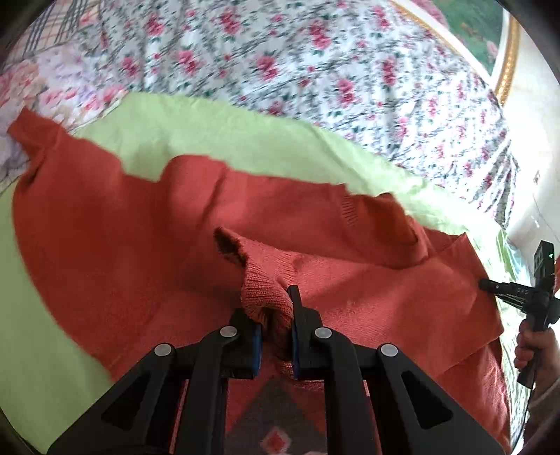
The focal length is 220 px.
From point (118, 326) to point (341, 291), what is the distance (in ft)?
0.616

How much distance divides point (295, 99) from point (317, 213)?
0.243 m

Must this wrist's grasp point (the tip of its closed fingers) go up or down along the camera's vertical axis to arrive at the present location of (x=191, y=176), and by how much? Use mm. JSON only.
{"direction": "up", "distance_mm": 88}

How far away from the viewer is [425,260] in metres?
0.271

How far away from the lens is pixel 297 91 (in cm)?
32.5

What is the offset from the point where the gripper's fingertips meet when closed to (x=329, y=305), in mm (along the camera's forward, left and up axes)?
(43, -46, -25)

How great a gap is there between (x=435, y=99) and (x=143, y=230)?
1.815ft

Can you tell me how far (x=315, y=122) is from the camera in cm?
36.1

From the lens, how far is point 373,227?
0.256 meters

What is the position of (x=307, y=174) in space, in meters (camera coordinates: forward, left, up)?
(0.295, -0.045, 0.085)

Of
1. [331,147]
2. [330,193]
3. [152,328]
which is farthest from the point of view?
[331,147]

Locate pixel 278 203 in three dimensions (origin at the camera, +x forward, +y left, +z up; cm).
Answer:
(23.1, -0.3, 3.4)

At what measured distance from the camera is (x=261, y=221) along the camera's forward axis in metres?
0.208

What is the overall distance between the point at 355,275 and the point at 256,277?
13.9 cm

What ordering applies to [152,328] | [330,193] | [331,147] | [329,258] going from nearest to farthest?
[152,328]
[329,258]
[330,193]
[331,147]

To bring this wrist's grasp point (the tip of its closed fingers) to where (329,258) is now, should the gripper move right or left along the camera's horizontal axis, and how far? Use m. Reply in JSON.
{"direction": "right", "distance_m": 0.052}

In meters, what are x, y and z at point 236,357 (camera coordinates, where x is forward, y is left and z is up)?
(0.068, 0.014, -0.044)

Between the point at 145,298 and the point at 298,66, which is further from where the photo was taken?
the point at 298,66

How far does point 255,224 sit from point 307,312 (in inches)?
4.94

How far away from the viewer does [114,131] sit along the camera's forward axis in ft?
0.756

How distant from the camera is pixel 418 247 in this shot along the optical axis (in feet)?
0.856

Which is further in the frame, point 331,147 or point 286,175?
point 331,147

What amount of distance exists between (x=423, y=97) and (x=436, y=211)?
0.826 feet

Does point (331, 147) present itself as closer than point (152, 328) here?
No

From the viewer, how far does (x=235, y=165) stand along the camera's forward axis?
0.263m

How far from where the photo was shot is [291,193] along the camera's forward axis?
246 millimetres

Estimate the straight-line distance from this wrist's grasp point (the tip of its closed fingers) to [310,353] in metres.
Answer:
0.063
